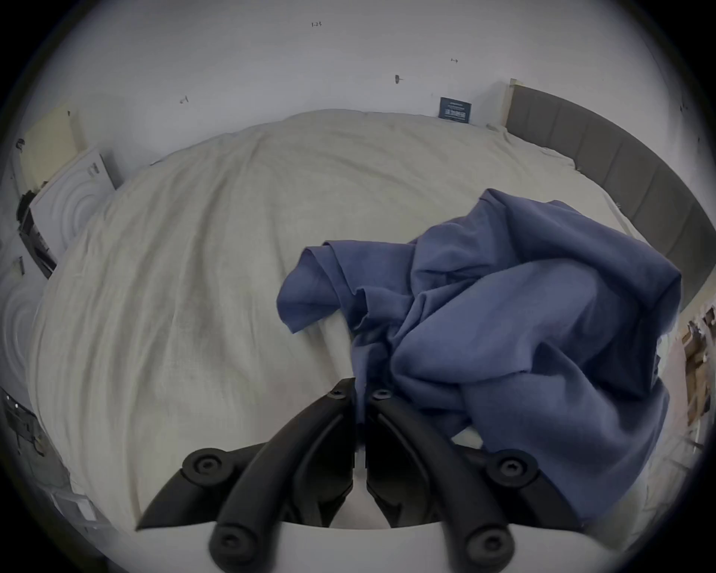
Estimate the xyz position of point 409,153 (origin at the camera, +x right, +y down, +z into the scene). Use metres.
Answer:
(0.085, -0.223, 0.305)

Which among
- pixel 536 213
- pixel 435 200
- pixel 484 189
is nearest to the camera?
pixel 536 213

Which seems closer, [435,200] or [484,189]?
[435,200]

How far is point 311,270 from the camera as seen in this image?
5.42 inches

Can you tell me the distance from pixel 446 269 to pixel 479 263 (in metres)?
0.023

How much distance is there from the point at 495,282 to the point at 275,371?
0.447ft

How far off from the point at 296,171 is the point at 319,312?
218 millimetres

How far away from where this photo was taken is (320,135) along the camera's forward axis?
0.385 meters

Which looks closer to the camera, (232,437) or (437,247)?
(232,437)

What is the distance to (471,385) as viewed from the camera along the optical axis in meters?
0.083

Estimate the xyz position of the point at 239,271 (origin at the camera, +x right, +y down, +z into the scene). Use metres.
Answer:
(-0.095, -0.013, 0.152)

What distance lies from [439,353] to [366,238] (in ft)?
0.377

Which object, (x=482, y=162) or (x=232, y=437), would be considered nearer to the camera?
(x=232, y=437)

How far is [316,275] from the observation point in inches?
5.32

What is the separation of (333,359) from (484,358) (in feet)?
0.262

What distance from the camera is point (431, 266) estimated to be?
0.131m

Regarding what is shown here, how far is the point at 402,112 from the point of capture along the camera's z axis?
2.455ft

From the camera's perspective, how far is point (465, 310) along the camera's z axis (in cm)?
9.9

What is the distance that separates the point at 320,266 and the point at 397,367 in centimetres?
8.0

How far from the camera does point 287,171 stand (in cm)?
25.5

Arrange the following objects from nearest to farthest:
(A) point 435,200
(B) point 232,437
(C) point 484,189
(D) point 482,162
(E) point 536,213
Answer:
(B) point 232,437 < (E) point 536,213 < (A) point 435,200 < (C) point 484,189 < (D) point 482,162

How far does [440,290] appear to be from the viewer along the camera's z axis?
0.402ft

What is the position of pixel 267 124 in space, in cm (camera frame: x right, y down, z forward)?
(-35.7, -63.9, 62.3)
